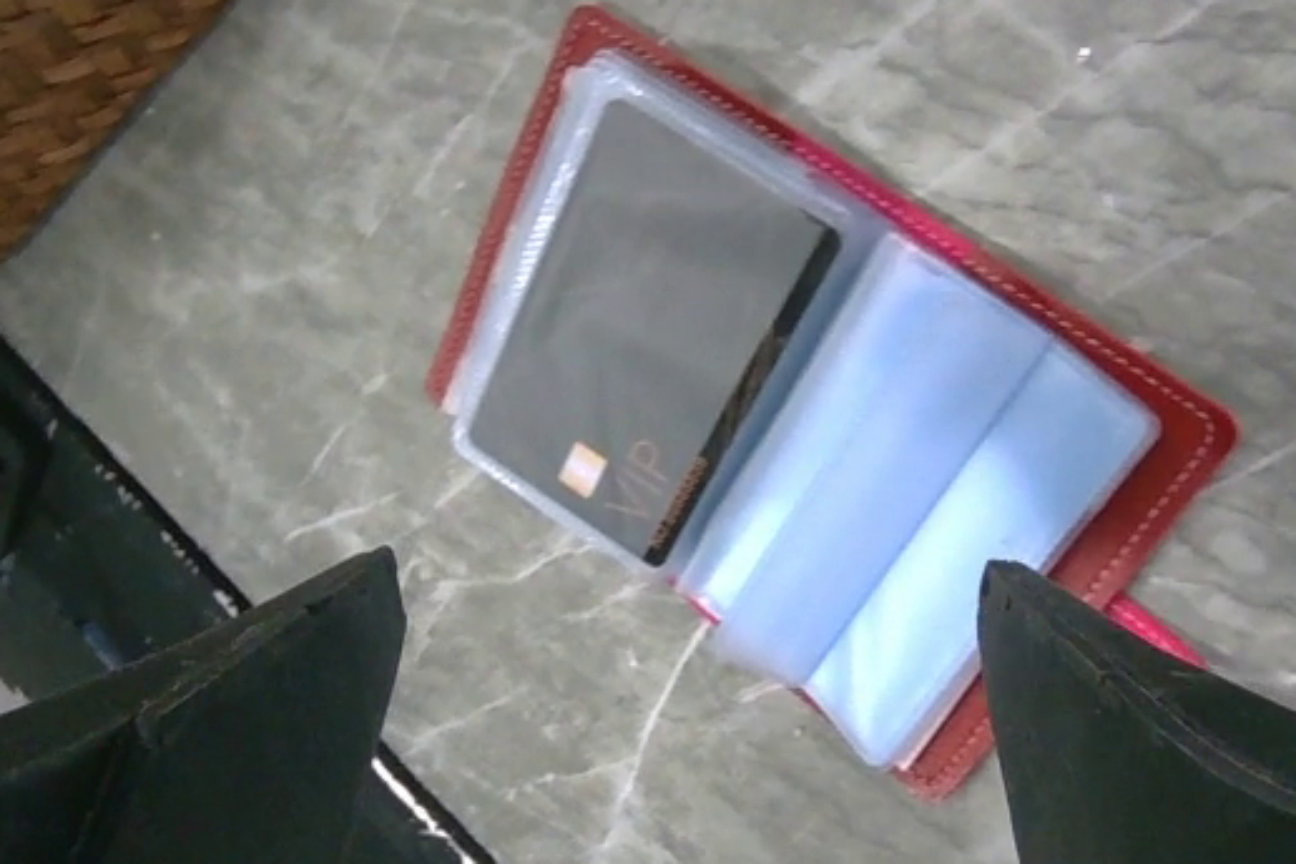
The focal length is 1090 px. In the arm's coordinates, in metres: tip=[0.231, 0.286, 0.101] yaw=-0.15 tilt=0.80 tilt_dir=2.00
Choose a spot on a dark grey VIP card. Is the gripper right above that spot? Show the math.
Dark grey VIP card: pixel (686, 259)
Where the gripper would land: (892, 463)
Error right in the image: about -0.039 m
Error up in the image: about 0.039 m
Image right, in the arm's axes = (cos(yaw), sin(yaw)) = (cos(-0.15), sin(-0.15)) = (0.989, -0.149)
Image up, in the arm's axes = (-sin(yaw), cos(yaw)) = (0.149, 0.989)
Move = error right * image right + error up * image up = -0.039 * (0.989, -0.149) + 0.039 * (0.149, 0.989) = (-0.033, 0.044) m
Target = tip + move = (0.231, 0.286) + (-0.033, 0.044) = (0.198, 0.330) m
Distance to move = sqrt((-0.033)^2 + 0.044^2) = 0.055 m
Lined up (within 0.02 m)? 0.055 >= 0.02, so no
